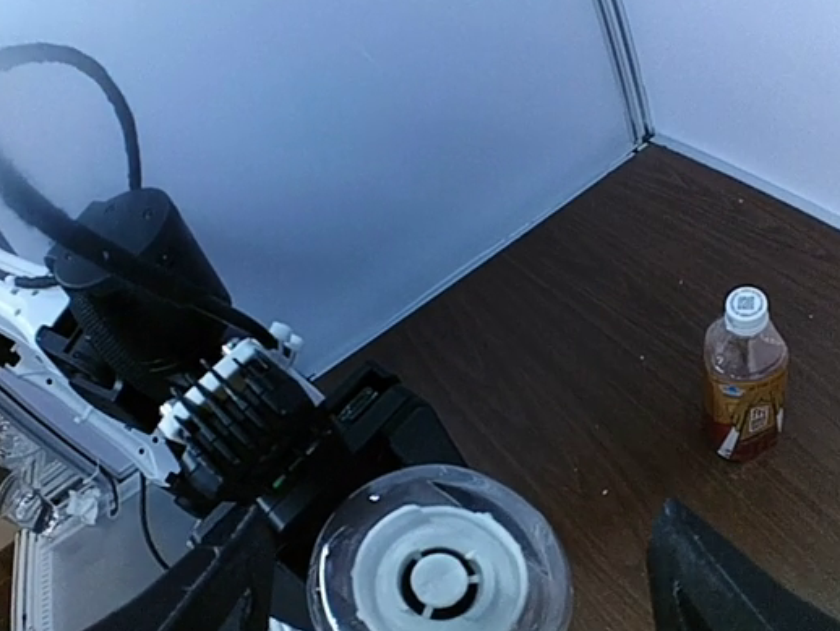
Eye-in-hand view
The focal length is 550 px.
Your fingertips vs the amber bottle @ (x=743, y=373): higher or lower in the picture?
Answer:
Lower
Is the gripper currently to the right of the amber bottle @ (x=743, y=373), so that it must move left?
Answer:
No
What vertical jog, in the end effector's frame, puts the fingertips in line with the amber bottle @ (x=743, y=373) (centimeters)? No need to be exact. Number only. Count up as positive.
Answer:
-13
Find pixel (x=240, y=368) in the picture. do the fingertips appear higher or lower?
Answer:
Lower
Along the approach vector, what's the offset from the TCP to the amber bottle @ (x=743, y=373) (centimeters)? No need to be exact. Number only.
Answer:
22
